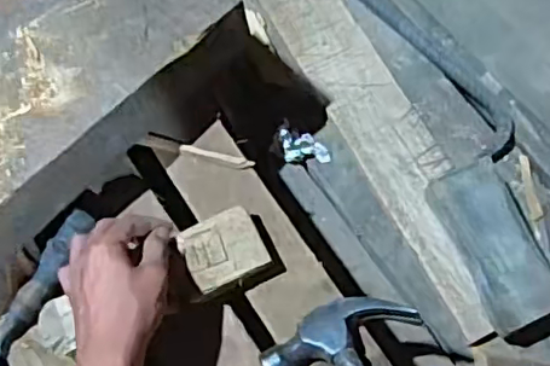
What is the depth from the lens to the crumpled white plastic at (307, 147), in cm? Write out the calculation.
Edge pixels: (280, 149), (328, 150)
True span parallel to the image plane: about 5.1 cm
Apparent span = sqrt((328 - 280)^2 + (150 - 149)^2) = 48 px
Focal length: about 690 px
Distance = focal length * true span / apparent span = 690 * 5.1 / 48 = 73.3 cm
